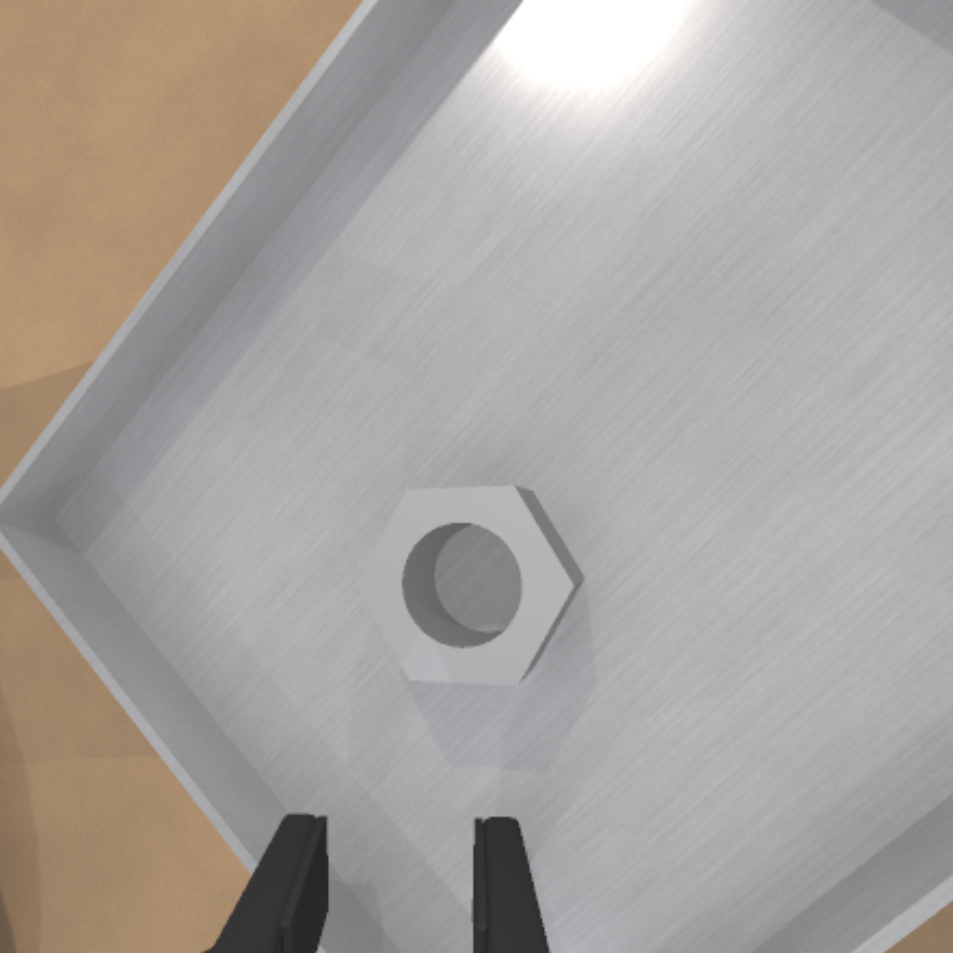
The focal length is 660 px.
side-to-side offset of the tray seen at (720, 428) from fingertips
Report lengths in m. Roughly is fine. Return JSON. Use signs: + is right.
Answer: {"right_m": 0.06}
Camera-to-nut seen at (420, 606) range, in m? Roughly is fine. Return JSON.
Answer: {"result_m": 0.12}
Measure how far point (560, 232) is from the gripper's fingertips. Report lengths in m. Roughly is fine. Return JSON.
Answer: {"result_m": 0.12}
